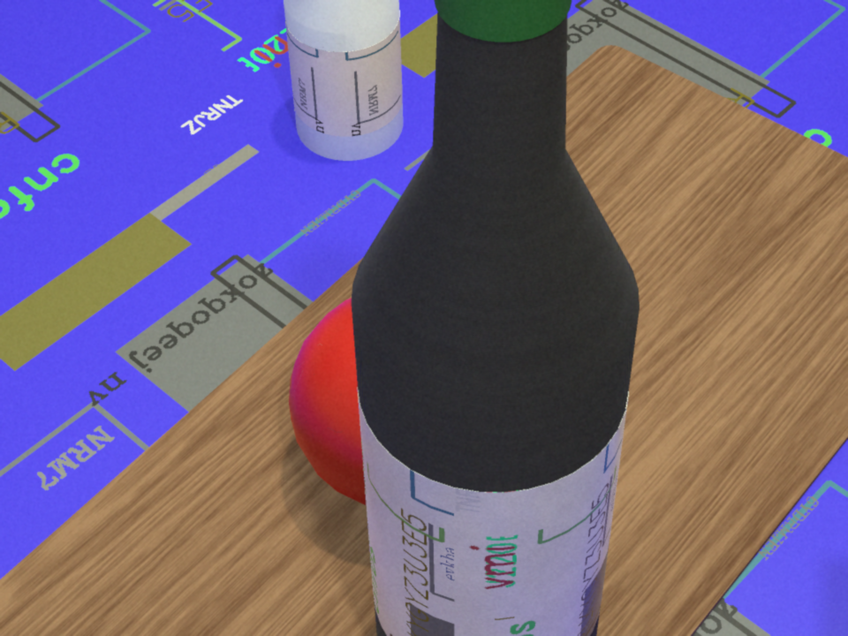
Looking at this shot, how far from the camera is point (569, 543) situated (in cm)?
45.7

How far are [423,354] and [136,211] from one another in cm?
34.2

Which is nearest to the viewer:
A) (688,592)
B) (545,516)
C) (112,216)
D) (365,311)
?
(365,311)

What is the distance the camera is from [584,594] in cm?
49.0

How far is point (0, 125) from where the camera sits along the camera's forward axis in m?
0.749

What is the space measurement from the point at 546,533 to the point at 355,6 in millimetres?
301

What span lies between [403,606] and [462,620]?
0.022 m

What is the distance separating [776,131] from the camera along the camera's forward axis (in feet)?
2.406

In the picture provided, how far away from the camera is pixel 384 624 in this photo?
520 mm

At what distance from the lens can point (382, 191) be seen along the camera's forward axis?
0.716m

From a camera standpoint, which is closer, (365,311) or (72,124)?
(365,311)

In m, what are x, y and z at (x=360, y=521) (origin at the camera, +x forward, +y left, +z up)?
(0.599, 0.024, -0.076)

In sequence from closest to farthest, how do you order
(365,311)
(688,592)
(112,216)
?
(365,311)
(688,592)
(112,216)

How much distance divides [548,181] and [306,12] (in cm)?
32.4

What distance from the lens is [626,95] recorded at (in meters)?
0.751

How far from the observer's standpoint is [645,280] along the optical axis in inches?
26.58

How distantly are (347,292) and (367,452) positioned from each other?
0.736 feet

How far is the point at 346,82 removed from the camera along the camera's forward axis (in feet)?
2.277

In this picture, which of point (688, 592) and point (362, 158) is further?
point (362, 158)

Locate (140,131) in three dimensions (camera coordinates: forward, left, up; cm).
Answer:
(74.5, 13.1, 8.7)

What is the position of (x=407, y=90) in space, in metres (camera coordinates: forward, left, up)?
(0.760, 0.008, 0.108)

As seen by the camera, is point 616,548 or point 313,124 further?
point 313,124
